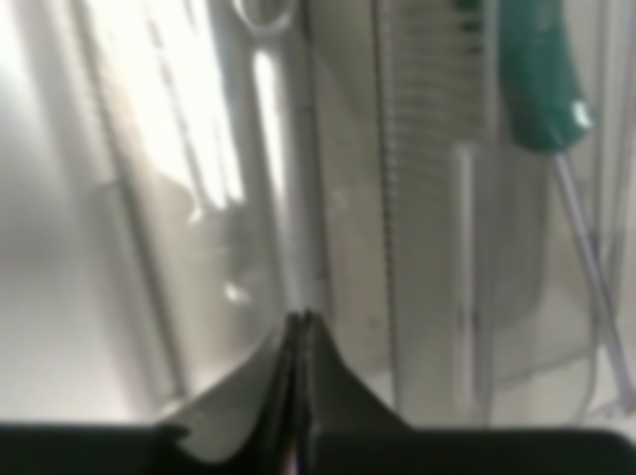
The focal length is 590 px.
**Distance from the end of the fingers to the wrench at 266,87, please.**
approx. 158 mm

